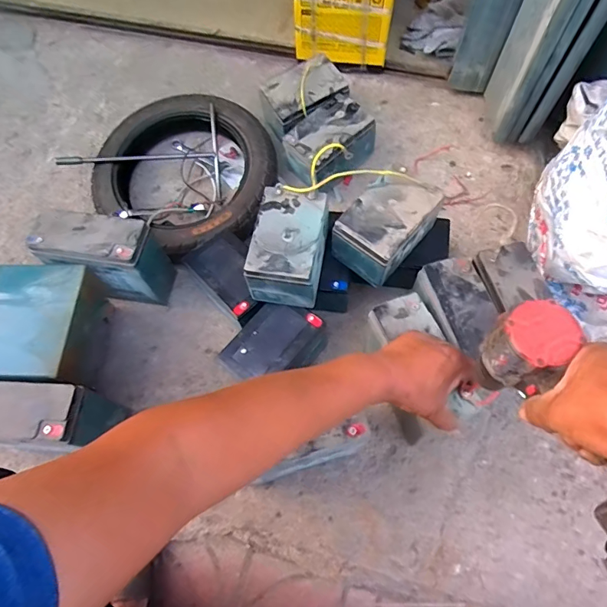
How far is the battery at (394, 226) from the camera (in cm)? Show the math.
Edges: (419, 184), (346, 267)
Real size ≈ 17.1 cm
Size in the image = sqrt((419 - 346)^2 + (267 - 184)^2) = 111 px
Focal length ≈ 430 px
Depth = focal length * real size / size in the image = 430 * 17.1 / 111 = 66.2 cm
